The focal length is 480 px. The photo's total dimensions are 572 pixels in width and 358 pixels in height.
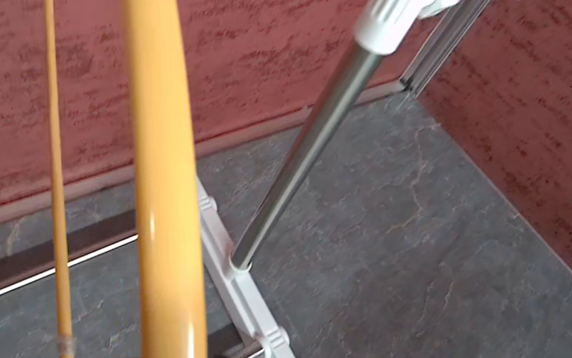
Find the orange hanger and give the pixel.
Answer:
(156,129)

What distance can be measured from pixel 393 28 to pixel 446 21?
1.996 ft

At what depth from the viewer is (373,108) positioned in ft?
2.744

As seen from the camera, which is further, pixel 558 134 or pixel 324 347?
pixel 558 134

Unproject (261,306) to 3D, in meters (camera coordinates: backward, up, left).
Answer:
(-0.538, -0.124, 0.031)

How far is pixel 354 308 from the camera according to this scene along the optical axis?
630 millimetres

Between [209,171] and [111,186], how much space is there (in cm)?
13.5

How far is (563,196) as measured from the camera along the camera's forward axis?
82.9cm

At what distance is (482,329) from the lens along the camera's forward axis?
682 millimetres

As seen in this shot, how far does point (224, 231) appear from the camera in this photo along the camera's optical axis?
0.568m

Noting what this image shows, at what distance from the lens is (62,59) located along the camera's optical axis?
0.418 metres

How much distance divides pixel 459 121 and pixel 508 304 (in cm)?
31.2

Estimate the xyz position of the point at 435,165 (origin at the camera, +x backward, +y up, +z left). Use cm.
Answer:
(-81.1, 2.6, -21.8)

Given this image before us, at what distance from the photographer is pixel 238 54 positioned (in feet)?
1.925

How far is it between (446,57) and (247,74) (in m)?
0.408

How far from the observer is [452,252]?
0.731 metres

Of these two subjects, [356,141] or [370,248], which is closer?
[370,248]
